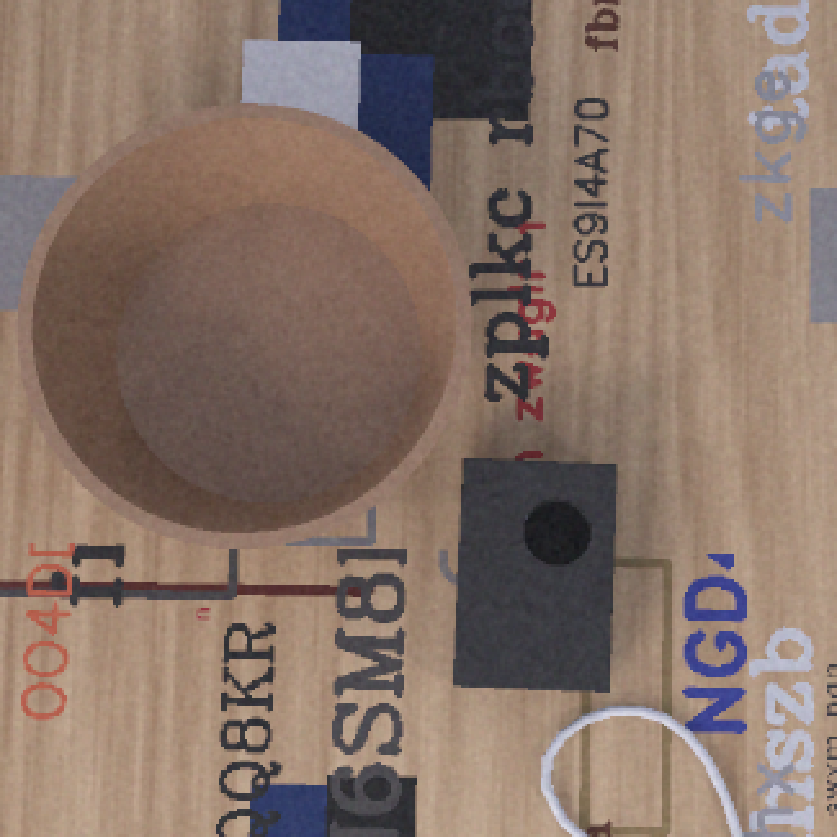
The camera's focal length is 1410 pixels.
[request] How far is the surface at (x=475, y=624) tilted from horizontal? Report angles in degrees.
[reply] 0 degrees
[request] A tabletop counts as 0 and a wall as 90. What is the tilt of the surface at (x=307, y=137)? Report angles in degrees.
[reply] 75 degrees
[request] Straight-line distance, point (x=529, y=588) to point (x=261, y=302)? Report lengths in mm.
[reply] 133 mm
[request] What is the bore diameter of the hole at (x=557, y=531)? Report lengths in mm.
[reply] 22 mm
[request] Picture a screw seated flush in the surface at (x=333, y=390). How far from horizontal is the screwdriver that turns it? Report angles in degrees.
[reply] 90 degrees
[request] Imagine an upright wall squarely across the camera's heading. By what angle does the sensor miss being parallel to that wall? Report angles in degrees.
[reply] 79 degrees
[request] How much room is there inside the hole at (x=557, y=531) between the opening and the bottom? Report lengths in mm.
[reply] 13 mm
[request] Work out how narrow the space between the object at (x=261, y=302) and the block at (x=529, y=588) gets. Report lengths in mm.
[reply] 13 mm
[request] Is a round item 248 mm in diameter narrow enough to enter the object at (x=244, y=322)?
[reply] No
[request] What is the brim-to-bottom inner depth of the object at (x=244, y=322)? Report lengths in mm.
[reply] 41 mm
